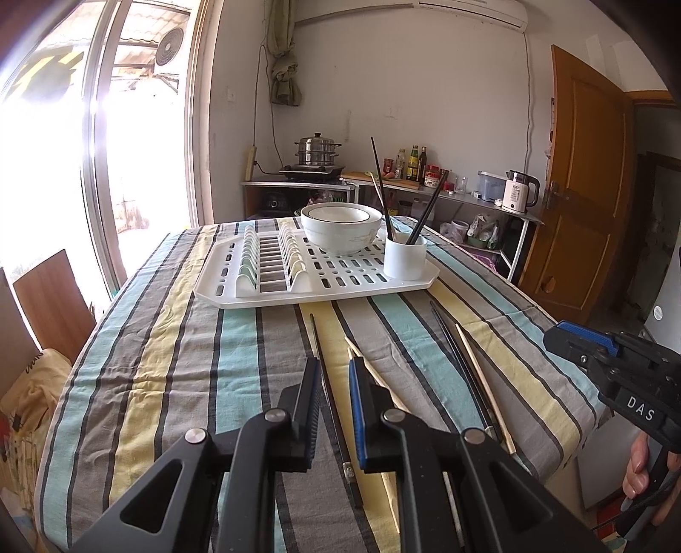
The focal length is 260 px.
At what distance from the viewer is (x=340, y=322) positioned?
1.079ft

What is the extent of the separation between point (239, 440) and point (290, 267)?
0.366m

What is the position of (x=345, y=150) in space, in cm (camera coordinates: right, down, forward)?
(5.8, -106.1, 166.9)

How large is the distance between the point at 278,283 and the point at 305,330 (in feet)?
0.369

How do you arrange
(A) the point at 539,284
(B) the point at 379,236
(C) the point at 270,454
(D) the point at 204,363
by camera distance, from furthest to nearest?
1. (A) the point at 539,284
2. (B) the point at 379,236
3. (D) the point at 204,363
4. (C) the point at 270,454

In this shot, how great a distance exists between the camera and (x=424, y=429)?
0.071m

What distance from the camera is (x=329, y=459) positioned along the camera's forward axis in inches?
6.96

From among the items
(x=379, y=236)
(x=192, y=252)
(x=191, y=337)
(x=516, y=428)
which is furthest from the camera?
(x=379, y=236)

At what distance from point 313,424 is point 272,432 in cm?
1.5

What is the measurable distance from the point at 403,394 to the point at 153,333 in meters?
0.309

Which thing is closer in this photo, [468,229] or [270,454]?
[270,454]

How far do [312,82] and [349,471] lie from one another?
2145 millimetres

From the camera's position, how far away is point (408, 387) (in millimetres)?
243

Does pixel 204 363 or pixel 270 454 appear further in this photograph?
pixel 204 363

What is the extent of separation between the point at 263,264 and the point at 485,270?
45.6cm

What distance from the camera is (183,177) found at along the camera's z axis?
121.3cm

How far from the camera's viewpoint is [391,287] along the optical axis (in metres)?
0.371

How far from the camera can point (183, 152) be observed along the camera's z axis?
1130 millimetres

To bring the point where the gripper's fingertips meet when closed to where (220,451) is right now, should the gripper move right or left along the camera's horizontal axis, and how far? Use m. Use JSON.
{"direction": "left", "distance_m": 0.036}

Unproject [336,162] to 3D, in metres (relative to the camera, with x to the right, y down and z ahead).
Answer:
(-0.003, -0.981, 1.722)

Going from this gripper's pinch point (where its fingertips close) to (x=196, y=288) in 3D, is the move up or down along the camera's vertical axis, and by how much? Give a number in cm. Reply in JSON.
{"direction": "up", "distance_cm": 4.8}

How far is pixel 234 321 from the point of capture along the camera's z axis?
31.5 centimetres

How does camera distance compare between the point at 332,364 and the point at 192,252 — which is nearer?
the point at 332,364

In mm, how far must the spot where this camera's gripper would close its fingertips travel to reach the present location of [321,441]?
102

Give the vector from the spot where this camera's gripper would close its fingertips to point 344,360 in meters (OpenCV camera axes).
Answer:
(0.008, 0.032, 0.142)

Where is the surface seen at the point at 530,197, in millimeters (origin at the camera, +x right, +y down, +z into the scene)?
(1085, -566, 1091)

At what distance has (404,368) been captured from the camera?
26.5cm
